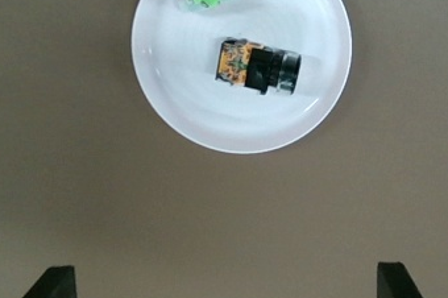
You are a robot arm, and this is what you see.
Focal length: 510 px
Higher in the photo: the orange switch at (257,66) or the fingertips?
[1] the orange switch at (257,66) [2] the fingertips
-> 1
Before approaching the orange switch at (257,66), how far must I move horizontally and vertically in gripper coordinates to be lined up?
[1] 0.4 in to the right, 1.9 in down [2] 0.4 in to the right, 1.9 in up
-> 2
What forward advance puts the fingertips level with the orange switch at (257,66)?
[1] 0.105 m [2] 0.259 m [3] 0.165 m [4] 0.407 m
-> 2
